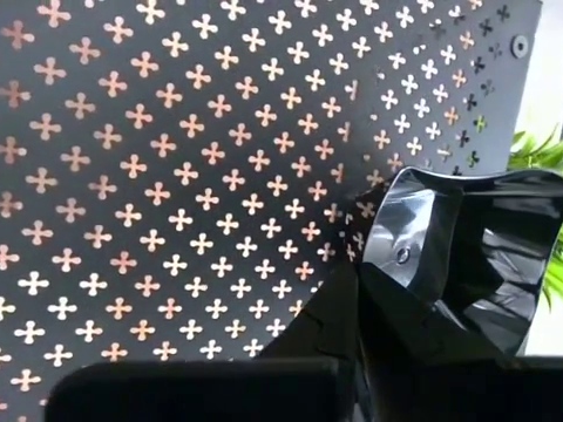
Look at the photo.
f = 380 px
The camera sees the point at (x=520, y=33) at a depth of 15.9 cm.
Between the point at (x=253, y=28) and the point at (x=432, y=114), the lens is nearest to the point at (x=253, y=28).
The distance between the lens and the point at (x=473, y=254) is 13.8 cm.
Measured point to point, the point at (x=253, y=28) and the point at (x=473, y=254) are 11.3 cm apart.
The distance between the lens and the point at (x=102, y=322) is 13.1 cm.
The direct distance between the point at (x=102, y=322) and the point at (x=327, y=355) works out to 9.9 cm.
The depth of the point at (x=394, y=120) is 14.9 cm.
